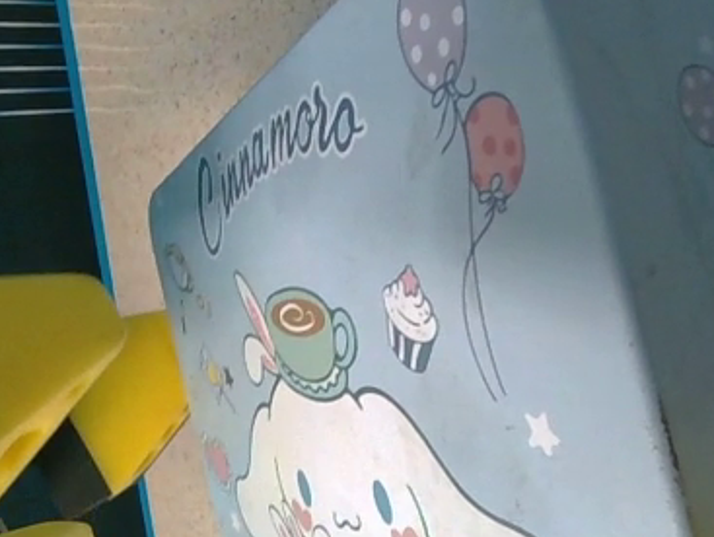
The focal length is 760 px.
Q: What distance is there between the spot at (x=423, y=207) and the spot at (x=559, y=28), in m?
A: Roughly 0.031 meters.
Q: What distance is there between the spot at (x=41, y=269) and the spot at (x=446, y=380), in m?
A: Roughly 0.651 meters.
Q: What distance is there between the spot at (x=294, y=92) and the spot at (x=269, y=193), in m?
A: Roughly 0.021 meters.
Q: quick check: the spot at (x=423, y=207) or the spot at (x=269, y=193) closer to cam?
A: The spot at (x=423, y=207).
